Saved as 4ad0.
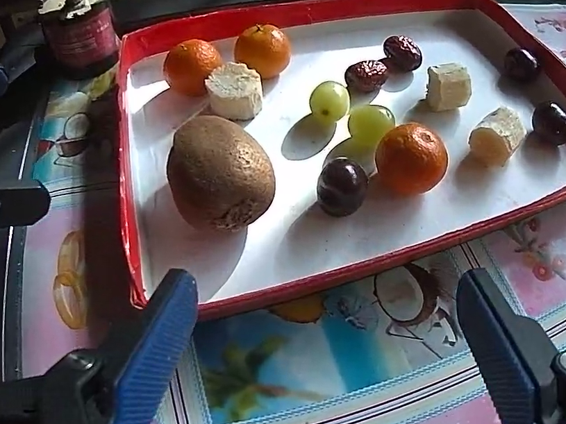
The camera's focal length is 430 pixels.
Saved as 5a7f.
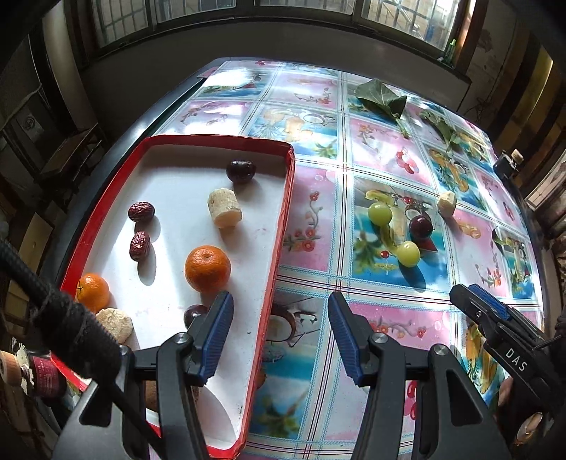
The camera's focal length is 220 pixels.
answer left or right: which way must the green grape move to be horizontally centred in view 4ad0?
Left
